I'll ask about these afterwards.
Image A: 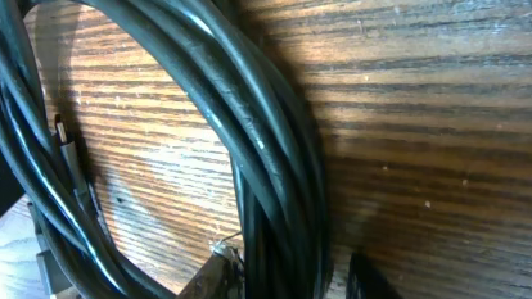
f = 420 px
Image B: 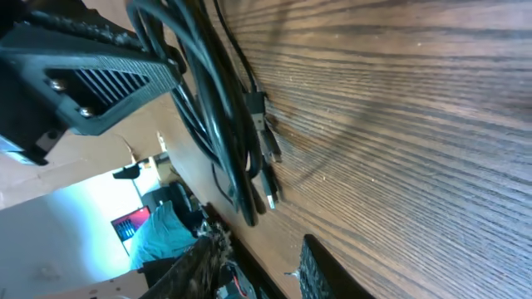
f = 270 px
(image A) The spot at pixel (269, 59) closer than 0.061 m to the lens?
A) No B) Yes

A

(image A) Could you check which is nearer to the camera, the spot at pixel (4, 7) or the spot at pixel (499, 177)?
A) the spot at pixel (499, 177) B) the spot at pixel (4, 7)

A

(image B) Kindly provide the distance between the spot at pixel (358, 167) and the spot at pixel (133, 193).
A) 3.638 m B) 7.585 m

A

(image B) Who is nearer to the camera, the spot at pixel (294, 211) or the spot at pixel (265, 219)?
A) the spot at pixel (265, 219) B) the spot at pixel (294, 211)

B

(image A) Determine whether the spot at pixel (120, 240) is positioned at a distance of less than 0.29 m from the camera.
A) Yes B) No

A

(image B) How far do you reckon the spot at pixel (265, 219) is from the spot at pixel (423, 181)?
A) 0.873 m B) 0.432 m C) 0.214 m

C

